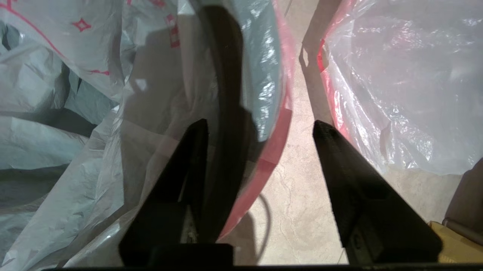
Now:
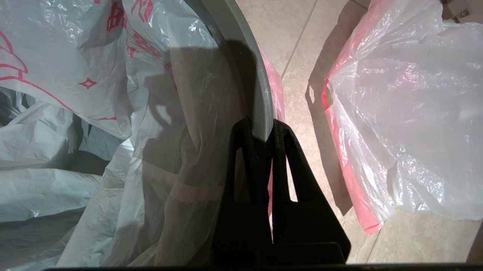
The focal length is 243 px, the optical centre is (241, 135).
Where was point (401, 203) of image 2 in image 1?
[393, 162]
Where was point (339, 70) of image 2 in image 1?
[335, 29]
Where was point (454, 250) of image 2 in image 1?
[436, 204]
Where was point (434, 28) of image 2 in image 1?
out of view
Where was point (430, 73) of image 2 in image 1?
[426, 31]
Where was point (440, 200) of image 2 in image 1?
[428, 158]
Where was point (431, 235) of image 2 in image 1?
[416, 192]
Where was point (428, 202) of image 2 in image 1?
[417, 160]
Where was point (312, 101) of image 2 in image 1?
[306, 65]
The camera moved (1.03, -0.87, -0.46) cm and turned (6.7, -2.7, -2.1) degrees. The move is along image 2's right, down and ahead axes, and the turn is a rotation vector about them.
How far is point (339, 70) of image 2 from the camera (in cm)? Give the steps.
Same point in image 1: (335, 29)
Lens distortion: small
Without the rotation = (335, 29) rotated by (-6.7, 2.7, 2.1) degrees = (347, 63)
Disparity in x = 347 - 339 = 8 px, too small to triangulate
Depth ~ 34.9 cm
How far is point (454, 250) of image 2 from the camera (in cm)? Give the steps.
Same point in image 1: (436, 204)
Lens distortion: small
Without the rotation = (436, 204) rotated by (-6.7, 2.7, 2.1) degrees = (462, 248)
Disparity in x = 462 - 454 = 8 px, too small to triangulate
Depth ~ 48.3 cm
